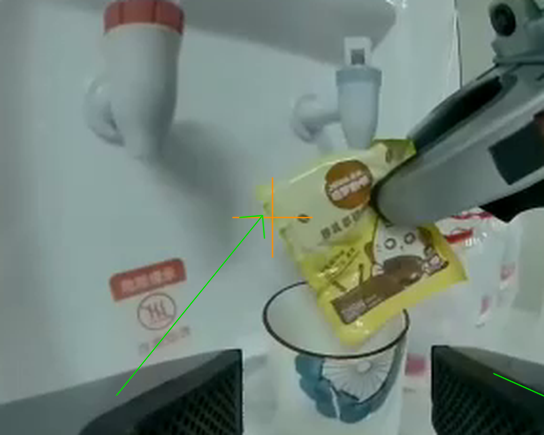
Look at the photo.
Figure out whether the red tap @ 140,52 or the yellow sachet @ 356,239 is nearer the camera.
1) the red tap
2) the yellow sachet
1) the red tap
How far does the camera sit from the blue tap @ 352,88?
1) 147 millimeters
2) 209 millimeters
1) 147 millimeters
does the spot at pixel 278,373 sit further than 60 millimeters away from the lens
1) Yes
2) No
1) Yes
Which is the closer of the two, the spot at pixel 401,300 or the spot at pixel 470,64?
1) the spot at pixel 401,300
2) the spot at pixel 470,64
1) the spot at pixel 401,300
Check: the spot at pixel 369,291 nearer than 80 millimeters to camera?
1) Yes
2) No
2) No
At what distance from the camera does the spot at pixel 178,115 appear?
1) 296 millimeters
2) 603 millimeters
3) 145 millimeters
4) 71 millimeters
3) 145 millimeters
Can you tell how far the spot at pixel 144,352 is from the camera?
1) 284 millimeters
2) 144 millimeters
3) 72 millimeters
2) 144 millimeters
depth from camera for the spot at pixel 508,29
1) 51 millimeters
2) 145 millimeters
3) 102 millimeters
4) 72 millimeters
3) 102 millimeters
